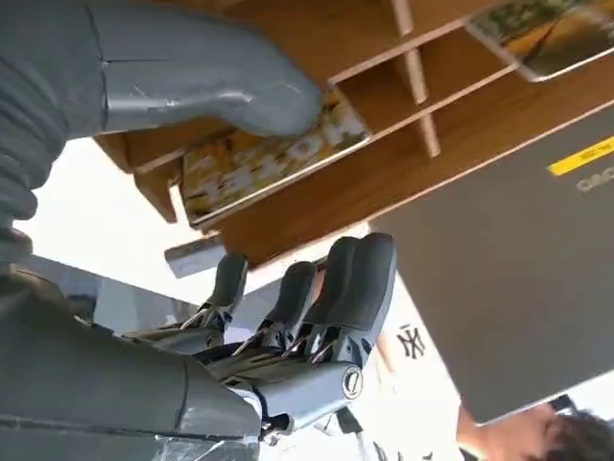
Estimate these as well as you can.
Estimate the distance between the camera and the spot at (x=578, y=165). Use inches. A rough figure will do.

12

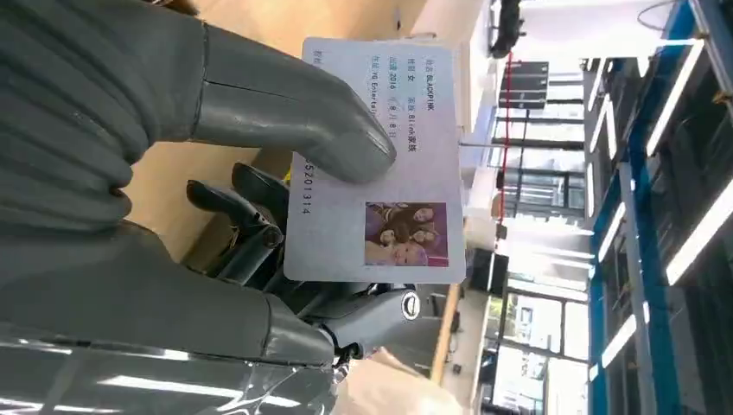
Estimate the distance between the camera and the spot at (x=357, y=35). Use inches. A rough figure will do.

29

